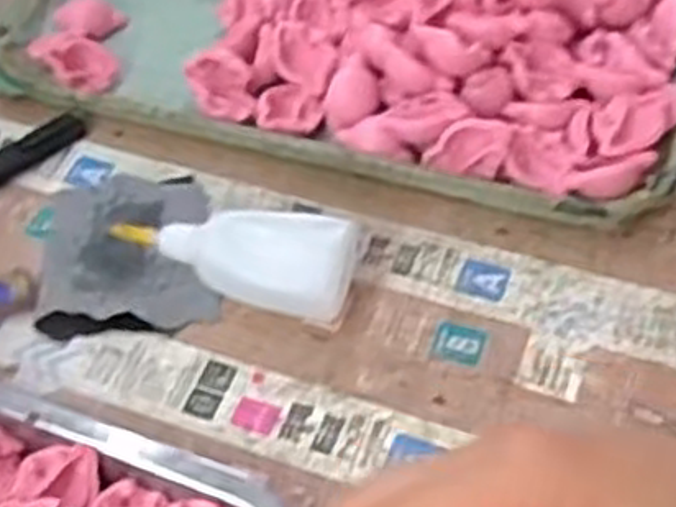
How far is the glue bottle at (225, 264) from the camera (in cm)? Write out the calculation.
Opposite edges: (110, 227), (348, 295)
Physical size ≈ 10.4 cm
Apparent size = √((348 - 110)² + (295 - 227)²) = 248 px
Focal length ≈ 1090 px
Distance = focal length × physical size / apparent size = 1090 × 10.4 / 248 = 45.7 cm
